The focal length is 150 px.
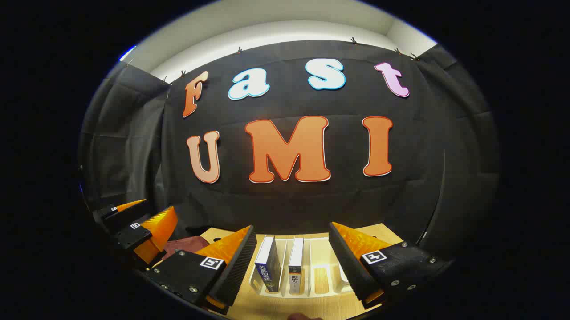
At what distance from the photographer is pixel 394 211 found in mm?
623

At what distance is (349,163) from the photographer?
603 millimetres

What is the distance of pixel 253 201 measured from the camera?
70.9cm

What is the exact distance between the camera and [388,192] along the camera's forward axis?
603 millimetres

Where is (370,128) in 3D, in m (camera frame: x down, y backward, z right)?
(-0.187, -0.570, 0.398)

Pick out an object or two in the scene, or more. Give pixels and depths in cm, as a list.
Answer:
- schoolbag (185, 244): 42.4 cm

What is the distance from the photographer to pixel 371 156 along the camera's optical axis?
584mm

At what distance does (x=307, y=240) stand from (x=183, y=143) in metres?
0.95

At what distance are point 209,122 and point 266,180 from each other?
514 mm

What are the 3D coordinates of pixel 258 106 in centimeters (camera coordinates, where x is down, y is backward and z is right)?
(-33.0, -67.2, -13.4)

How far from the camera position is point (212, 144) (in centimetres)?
72.6

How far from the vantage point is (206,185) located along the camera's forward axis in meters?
0.75

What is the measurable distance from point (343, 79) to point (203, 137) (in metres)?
0.87

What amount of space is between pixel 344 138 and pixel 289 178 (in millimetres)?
328

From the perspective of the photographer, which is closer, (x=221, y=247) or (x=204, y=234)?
(x=221, y=247)

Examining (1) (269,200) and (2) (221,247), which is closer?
(2) (221,247)

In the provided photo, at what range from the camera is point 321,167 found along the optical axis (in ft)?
2.04
